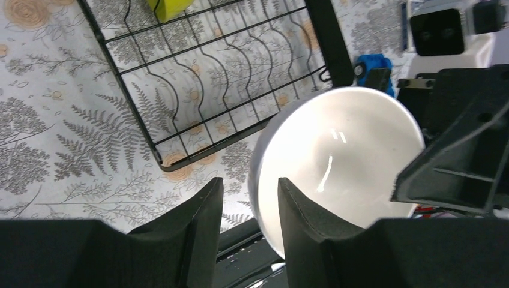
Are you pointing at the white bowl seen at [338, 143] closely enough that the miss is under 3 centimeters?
No
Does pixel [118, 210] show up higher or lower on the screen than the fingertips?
Lower
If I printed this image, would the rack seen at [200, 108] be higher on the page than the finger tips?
Yes
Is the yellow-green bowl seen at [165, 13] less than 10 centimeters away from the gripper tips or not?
No
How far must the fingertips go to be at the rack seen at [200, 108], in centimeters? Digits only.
22.8
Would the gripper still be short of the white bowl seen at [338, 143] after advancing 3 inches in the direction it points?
No
